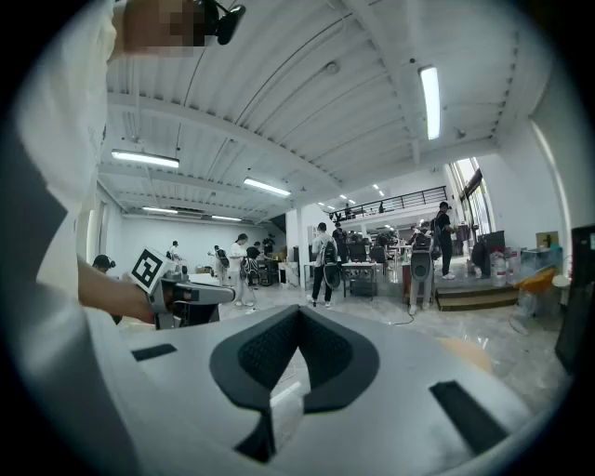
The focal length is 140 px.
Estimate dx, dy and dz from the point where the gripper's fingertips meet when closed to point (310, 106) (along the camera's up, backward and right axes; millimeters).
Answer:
(1668, -1347, 161)

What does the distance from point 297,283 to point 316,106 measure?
4.450 meters

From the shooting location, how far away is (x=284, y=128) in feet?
6.021

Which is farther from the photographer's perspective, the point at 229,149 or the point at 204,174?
the point at 204,174

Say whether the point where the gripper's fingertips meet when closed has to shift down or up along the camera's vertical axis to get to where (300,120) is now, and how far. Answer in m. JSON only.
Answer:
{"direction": "up", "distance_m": 1.628}

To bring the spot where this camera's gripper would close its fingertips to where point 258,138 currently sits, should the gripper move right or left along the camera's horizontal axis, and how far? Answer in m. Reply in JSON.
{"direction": "left", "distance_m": 0.607}

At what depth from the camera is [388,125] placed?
1.661 metres

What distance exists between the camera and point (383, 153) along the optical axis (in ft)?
7.789

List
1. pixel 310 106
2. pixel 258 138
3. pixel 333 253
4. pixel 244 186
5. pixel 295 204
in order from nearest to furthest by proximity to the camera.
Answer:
pixel 310 106
pixel 258 138
pixel 333 253
pixel 244 186
pixel 295 204

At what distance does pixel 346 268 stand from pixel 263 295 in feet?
7.752

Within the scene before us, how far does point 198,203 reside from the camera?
4243 mm

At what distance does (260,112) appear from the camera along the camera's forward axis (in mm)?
1493

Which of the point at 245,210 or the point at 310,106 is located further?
the point at 245,210

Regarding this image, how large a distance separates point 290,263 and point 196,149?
3.858 meters

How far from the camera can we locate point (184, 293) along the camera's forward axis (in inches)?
6.99

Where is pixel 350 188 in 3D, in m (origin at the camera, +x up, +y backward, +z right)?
(1.127, -3.491, 1.374)

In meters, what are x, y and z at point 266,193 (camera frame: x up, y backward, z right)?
(1.149, -4.205, -0.990)

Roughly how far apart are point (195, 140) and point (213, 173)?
41.86 inches

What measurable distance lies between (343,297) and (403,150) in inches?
138.29

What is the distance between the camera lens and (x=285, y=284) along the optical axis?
14.277 ft

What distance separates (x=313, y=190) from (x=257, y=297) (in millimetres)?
3475

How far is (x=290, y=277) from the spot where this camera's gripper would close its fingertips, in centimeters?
446.9

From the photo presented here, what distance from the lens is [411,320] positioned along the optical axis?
1.565 metres

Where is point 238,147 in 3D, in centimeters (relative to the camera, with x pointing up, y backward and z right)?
(145.7, -211.8, -104.2)

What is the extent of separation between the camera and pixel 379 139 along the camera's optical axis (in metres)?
2.000

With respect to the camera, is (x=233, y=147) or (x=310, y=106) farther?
(x=233, y=147)

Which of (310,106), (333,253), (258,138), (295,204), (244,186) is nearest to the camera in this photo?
(310,106)
